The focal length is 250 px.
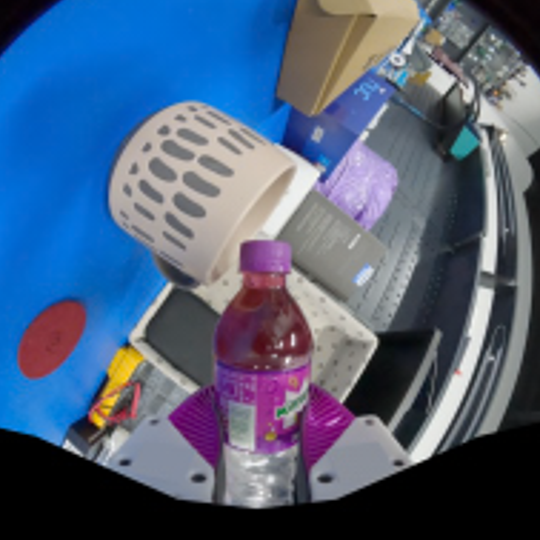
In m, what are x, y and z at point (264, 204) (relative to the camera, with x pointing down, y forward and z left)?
(-0.049, 0.182, 0.004)

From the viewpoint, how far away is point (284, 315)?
0.109 m

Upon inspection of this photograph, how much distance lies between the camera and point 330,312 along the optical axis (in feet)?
1.354

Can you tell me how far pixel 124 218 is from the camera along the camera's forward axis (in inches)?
4.77

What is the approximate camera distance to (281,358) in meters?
0.101

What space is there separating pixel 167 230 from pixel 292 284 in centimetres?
31.6

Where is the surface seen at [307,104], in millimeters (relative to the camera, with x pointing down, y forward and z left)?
(-173, 217, -41)

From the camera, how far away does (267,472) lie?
9.7 centimetres

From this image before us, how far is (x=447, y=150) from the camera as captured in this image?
3.095 ft

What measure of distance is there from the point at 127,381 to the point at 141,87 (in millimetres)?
377

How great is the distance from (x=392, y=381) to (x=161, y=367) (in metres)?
0.420

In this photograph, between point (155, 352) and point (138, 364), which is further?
point (155, 352)

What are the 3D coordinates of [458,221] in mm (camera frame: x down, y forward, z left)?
(-229, 863, -851)

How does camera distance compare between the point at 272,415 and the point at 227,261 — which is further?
the point at 227,261

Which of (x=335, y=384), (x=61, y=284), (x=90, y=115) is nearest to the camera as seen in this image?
(x=90, y=115)

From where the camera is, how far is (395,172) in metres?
0.510

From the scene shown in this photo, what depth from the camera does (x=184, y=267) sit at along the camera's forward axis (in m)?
0.130

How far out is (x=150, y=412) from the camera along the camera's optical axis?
38.3cm

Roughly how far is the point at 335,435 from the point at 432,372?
503 mm

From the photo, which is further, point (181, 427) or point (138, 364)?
point (138, 364)

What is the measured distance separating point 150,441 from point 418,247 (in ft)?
3.088

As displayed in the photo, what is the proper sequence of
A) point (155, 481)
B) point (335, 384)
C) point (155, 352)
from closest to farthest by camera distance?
1. point (155, 481)
2. point (155, 352)
3. point (335, 384)

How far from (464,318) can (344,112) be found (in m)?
0.647
